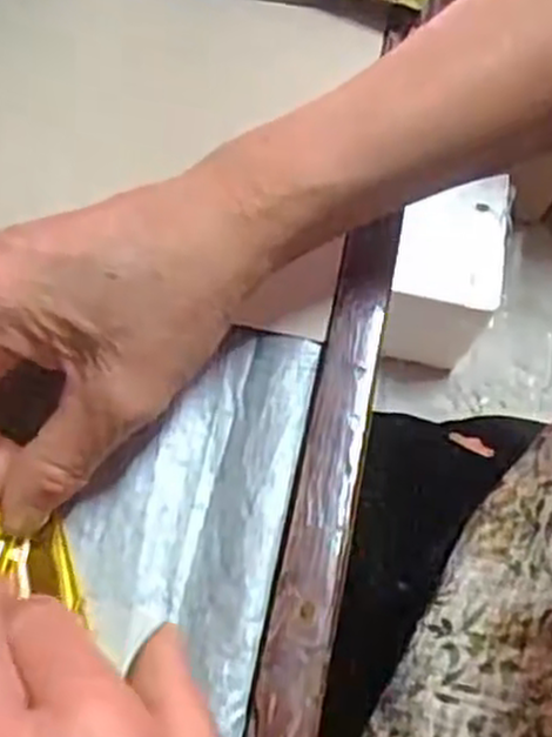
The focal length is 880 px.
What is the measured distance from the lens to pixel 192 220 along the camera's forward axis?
0.867ft

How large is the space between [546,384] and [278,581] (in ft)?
3.039

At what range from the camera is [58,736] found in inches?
7.63

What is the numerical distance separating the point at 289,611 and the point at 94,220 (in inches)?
5.41

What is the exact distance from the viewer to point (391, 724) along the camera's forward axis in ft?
1.090

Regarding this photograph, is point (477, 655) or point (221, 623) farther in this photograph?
point (477, 655)

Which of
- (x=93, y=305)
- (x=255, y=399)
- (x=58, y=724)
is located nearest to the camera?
(x=58, y=724)

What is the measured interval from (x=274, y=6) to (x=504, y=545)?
0.833ft

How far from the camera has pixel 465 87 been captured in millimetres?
279

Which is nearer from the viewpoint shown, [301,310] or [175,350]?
[175,350]

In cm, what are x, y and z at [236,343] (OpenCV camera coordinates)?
(-1.5, -0.9, 33.0)

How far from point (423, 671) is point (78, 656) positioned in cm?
16.2

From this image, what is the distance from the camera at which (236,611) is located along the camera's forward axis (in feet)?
0.952

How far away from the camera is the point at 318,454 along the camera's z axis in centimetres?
31.1

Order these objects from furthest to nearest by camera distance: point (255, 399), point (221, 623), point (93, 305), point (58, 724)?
1. point (255, 399)
2. point (221, 623)
3. point (93, 305)
4. point (58, 724)

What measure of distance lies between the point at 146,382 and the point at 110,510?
0.204 ft

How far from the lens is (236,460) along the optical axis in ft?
1.029

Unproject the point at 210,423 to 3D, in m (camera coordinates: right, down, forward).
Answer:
(-0.024, 0.020, 0.321)

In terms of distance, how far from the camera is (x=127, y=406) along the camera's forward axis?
0.875ft

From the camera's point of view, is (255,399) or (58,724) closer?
(58,724)

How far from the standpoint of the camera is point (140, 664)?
274mm

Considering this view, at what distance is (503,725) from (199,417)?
5.66 inches

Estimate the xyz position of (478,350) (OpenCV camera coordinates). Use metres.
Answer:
(0.260, -0.024, 1.162)
